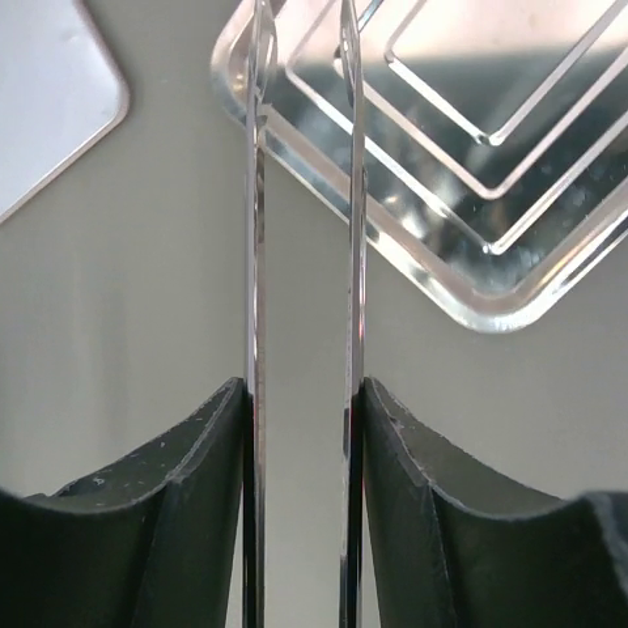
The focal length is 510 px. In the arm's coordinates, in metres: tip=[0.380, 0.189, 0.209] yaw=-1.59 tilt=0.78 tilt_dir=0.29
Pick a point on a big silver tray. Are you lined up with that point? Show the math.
Big silver tray: at (533, 124)
Where the gripper would land if it went straight down: (391, 311)
Offset right in the picture ≈ 0.077 m
Offset up in the picture ≈ 0.110 m
Picture right, in the arm's axes = (cos(yaw), sin(yaw)) = (cos(-1.59), sin(-1.59)) = (-0.019, -1.000)
Picture up, in the arm's axes = (-sin(yaw), cos(yaw)) = (1.000, -0.019)
Move = offset right × picture right + offset up × picture up = 0.077 × (-0.019, -1.000) + 0.110 × (1.000, -0.019) = (0.109, -0.079) m
Target = tip + move = (0.380, 0.189) + (0.109, -0.079) = (0.489, 0.110) m
Distance to move = √(0.109² + (-0.079)²) = 0.135 m
Lined up (within 0.02 m)? 0.135 ≥ 0.02, so no
